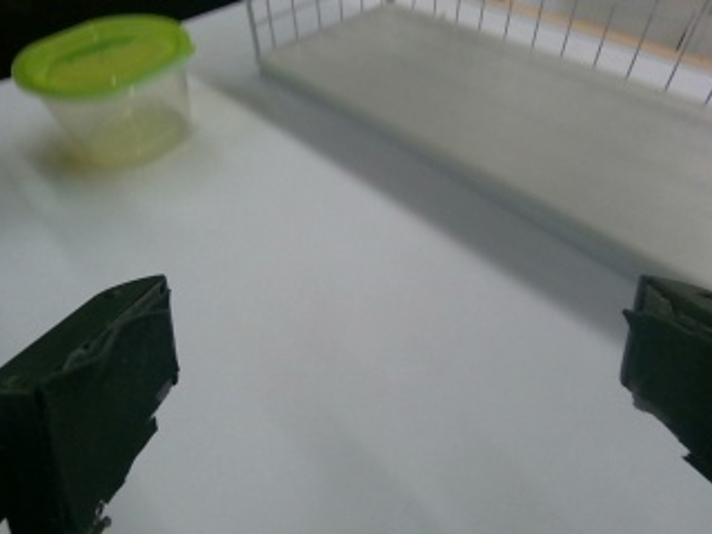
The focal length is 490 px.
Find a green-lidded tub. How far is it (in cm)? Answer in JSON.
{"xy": [110, 83], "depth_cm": 27.2}
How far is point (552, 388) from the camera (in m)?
0.200
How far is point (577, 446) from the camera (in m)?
0.184
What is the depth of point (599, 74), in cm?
33.6
